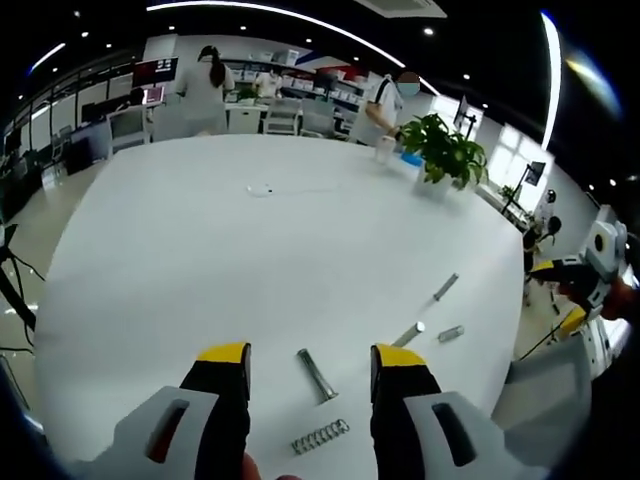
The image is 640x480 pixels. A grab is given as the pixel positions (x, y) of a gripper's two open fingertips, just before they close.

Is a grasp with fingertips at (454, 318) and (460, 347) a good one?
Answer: Yes

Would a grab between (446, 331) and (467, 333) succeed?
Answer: No

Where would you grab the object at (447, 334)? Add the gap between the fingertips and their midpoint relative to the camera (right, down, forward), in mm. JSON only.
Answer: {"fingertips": [[448, 322], [457, 343]], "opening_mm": 39, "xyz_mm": [213, 128, 256]}

